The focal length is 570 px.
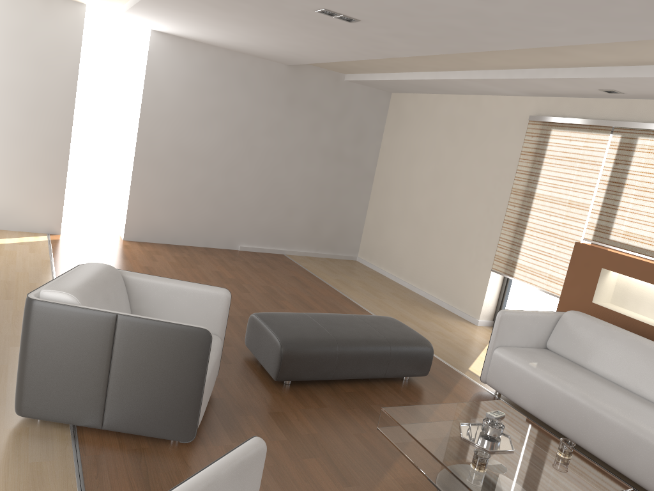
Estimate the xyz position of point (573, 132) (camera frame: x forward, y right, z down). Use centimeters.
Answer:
(539, 234, -107)

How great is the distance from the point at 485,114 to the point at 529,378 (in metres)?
3.48

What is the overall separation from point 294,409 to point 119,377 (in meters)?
1.17

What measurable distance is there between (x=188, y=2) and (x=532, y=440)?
13.2 ft

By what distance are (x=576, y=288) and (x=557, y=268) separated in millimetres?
339

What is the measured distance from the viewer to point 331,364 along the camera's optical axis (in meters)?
3.86

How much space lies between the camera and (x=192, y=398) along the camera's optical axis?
2796mm

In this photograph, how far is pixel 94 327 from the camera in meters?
2.71

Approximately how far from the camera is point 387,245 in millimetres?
7943

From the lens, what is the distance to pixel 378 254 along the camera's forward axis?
8114 mm

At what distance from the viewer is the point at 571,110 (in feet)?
17.9

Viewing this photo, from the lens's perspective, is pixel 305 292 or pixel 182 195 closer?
pixel 305 292

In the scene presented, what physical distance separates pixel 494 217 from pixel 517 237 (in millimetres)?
418

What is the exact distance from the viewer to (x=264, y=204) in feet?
25.3

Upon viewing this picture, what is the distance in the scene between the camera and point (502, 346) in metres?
4.39

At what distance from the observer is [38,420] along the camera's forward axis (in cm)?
287

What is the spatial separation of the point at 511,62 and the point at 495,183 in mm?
1715

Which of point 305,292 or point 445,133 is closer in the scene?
point 305,292

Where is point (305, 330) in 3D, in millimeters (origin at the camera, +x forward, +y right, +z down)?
(3953, -149, 591)

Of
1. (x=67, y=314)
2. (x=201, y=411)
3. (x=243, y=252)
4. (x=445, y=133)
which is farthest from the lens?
(x=243, y=252)

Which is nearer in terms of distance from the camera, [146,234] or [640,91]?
[640,91]

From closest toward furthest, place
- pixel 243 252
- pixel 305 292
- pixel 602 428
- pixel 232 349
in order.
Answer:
pixel 602 428 < pixel 232 349 < pixel 305 292 < pixel 243 252

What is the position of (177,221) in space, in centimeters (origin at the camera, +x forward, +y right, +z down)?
(722, -190, -31)
